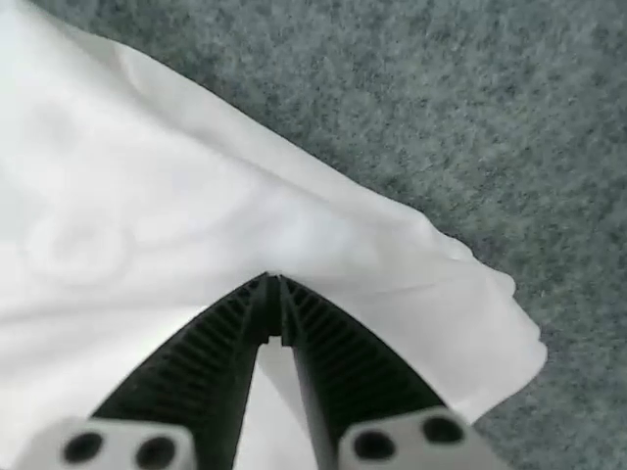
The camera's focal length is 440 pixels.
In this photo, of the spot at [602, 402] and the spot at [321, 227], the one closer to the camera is the spot at [321, 227].
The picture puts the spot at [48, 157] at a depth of 0.133 metres.
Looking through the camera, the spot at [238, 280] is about 0.145 metres away.
